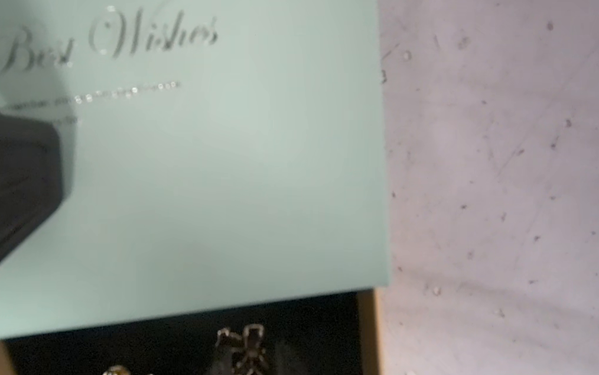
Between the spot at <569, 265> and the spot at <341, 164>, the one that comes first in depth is the spot at <341, 164>.
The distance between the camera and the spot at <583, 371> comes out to 13.8 cm.
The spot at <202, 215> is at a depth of 7.4 cm.
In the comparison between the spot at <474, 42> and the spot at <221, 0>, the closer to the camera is the spot at <221, 0>.
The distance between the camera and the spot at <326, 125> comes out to 7.3 cm.
